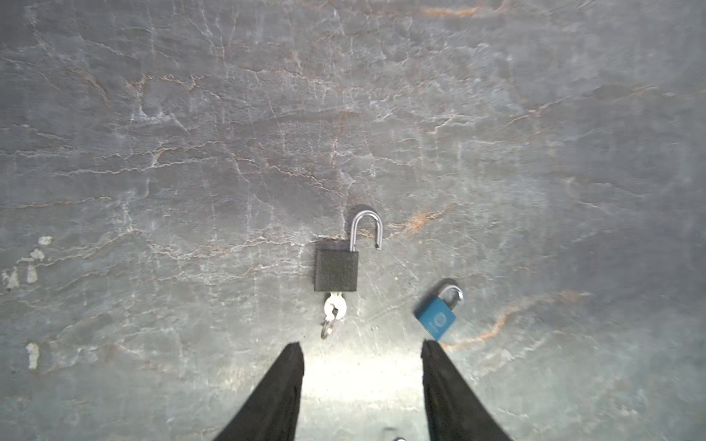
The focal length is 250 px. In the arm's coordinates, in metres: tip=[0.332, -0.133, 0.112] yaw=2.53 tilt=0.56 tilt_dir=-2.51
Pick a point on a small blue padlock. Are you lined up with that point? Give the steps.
Small blue padlock: at (437, 317)
Going straight down, the gripper lands at: (329, 297)
Error right in the picture ≈ 0.085 m
Error up in the picture ≈ -0.017 m
Picture right, in the arm's axes = (cos(yaw), sin(yaw)) = (cos(2.53), sin(2.53)) = (-0.819, 0.574)
Picture up, in the arm's axes = (-sin(yaw), cos(yaw)) = (-0.574, -0.819)
Move = error right × picture right + error up × picture up = 0.085 × (-0.819, 0.574) + (-0.017) × (-0.574, -0.819) = (-0.060, 0.063) m
New position = tip + move = (0.332, -0.133) + (-0.060, 0.063) = (0.272, -0.070) m
Length of the move = √((-0.060)² + 0.063²) = 0.087 m
Lined up (within 0.02 m)? 0.087 ≥ 0.02, so no
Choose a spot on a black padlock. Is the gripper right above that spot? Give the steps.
Black padlock: at (337, 264)
Going straight down, the gripper lands at: (329, 297)
Error right in the picture ≈ 0.005 m
Error up in the picture ≈ 0.024 m
Picture right, in the arm's axes = (cos(yaw), sin(yaw)) = (cos(2.53), sin(2.53)) = (-0.819, 0.574)
Picture up, in the arm's axes = (-sin(yaw), cos(yaw)) = (-0.574, -0.819)
Move = error right × picture right + error up × picture up = 0.005 × (-0.819, 0.574) + 0.024 × (-0.574, -0.819) = (-0.018, -0.017) m
New position = tip + move = (0.332, -0.133) + (-0.018, -0.017) = (0.314, -0.150) m
Length of the move = √((-0.018)² + (-0.017)²) = 0.025 m
Lined up (within 0.02 m)? 0.025 ≥ 0.02, so no
